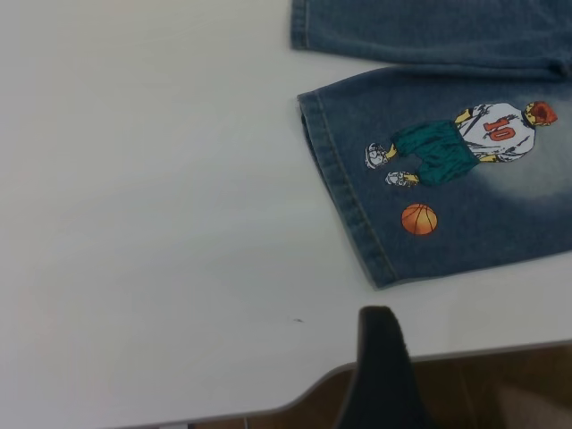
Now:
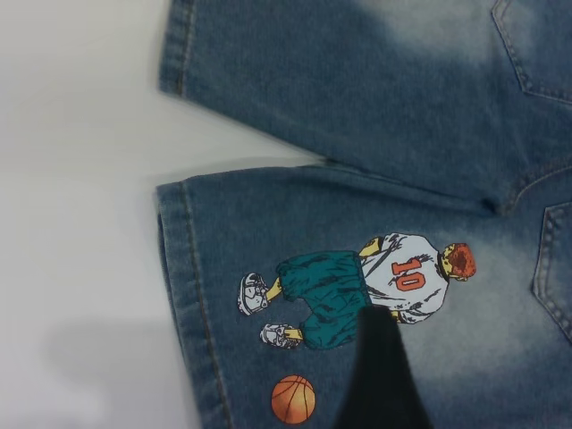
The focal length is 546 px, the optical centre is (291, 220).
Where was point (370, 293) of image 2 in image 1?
[469, 146]
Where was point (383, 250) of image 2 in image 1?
[474, 116]
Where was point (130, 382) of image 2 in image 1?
[299, 219]
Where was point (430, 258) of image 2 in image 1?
[516, 117]
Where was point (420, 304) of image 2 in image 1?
[514, 148]
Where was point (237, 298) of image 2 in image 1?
[364, 160]
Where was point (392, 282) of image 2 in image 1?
[486, 136]
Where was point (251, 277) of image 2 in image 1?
[372, 145]
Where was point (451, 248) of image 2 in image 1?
[531, 105]
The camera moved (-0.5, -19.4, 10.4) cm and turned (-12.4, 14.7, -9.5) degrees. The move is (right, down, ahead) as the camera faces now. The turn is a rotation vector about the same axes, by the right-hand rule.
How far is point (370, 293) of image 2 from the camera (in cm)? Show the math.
In image 1: (469, 146)
Lens distortion: small
Without the rotation = (469, 146) rotated by (12.4, -14.7, 9.5) degrees = (347, 47)
Parallax in y = 47 - 293 = -246 px
Pixels from centre = 47 - 220 = -173 px
Depth = (focal length · move down - pixels from centre · move ahead) / parallax = (546 · (-19.4) - (-173) · 10.4) / (-246) = (-10592.4 - (-1799.2)) / (-246) = -8793.2 / (-246) = 35.7 cm
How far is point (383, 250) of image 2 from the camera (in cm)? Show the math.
In image 1: (474, 116)
Lens distortion: small
Without the rotation = (474, 116) rotated by (12.4, -14.7, 9.5) degrees = (358, 17)
Parallax in y = 17 - 250 = -233 px
Pixels from centre = 17 - 220 = -203 px
Depth = (focal length · move down - pixels from centre · move ahead) / parallax = (546 · (-19.4) - (-203) · 10.4) / (-233) = (-10592.4 - (-2111.2)) / (-233) = -8481.2 / (-233) = 36.4 cm
